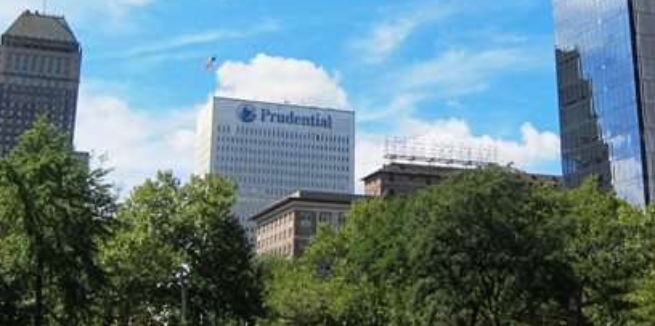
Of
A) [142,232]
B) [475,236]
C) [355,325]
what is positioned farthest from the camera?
[355,325]

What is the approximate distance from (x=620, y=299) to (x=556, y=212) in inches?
357

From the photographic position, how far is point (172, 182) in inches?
2684

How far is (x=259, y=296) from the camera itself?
2789 inches

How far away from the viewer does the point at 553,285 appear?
5299 cm

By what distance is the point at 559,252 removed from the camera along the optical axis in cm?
5304

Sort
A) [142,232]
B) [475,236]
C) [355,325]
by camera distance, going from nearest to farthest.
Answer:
1. [475,236]
2. [142,232]
3. [355,325]

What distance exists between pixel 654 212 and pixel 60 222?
36638 mm

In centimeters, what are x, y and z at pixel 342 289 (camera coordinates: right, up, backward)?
(151, -1201, -7719)

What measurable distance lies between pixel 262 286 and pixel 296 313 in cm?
441

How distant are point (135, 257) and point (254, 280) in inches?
533

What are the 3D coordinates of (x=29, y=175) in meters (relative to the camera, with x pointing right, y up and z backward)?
(-15.45, -0.64, -43.51)

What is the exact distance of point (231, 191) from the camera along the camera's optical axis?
69838 mm

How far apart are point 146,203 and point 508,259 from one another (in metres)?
30.1

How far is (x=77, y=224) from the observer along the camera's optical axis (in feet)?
149

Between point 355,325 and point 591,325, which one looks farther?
point 355,325

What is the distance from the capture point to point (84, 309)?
50.2 metres

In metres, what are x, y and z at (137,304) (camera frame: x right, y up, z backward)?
(-14.58, -10.87, -64.11)

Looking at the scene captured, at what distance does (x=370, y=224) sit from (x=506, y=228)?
20229 millimetres

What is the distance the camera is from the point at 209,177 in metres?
68.9

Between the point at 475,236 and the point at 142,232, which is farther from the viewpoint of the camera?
the point at 142,232

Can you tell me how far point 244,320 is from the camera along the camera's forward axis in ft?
235
